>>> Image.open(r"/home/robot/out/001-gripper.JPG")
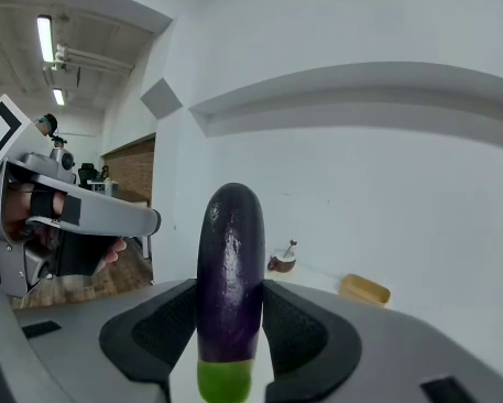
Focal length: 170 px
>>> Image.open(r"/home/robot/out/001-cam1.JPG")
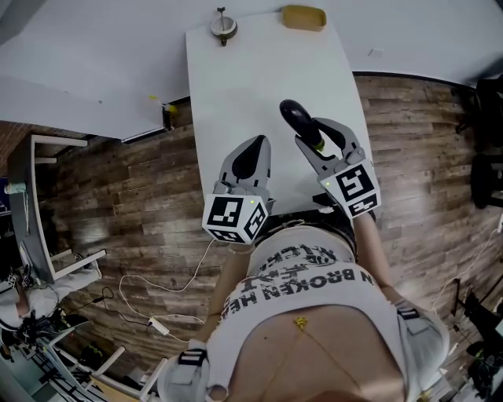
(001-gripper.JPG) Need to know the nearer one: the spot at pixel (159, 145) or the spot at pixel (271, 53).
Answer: The spot at pixel (271, 53).
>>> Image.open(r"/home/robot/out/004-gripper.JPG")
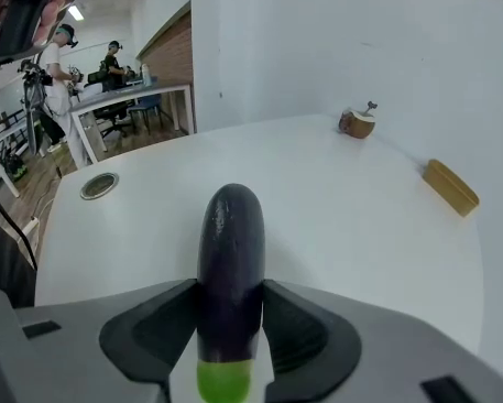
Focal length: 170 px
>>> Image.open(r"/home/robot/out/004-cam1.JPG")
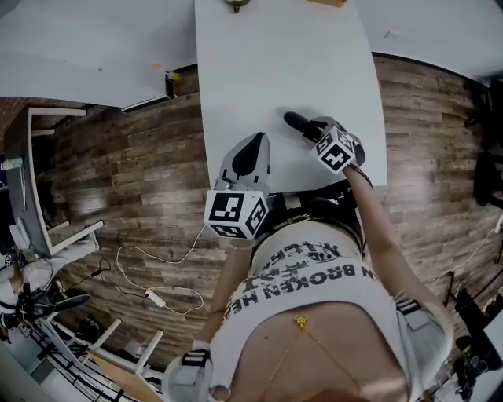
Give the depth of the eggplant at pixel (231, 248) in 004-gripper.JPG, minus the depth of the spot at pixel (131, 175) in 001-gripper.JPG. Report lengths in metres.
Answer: -2.123 metres.
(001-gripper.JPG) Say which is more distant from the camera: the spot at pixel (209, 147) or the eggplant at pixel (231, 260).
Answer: The spot at pixel (209, 147).
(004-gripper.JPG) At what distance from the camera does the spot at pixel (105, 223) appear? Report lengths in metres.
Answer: 0.159 metres.
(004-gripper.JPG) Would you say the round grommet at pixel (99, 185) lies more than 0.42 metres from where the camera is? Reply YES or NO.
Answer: NO.
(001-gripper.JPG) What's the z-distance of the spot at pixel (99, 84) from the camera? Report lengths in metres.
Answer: 2.608 metres.
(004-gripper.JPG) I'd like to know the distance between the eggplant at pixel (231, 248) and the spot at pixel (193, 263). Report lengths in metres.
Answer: 0.069 metres.
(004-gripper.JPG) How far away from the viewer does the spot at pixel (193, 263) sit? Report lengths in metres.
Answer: 0.144 metres.
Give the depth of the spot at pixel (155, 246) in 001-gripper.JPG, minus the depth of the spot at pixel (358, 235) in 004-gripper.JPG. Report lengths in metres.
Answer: 1.004 metres.
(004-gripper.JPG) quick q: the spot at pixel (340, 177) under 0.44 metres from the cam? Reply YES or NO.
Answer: YES.
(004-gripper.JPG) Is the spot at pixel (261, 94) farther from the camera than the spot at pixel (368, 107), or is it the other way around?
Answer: The spot at pixel (261, 94).
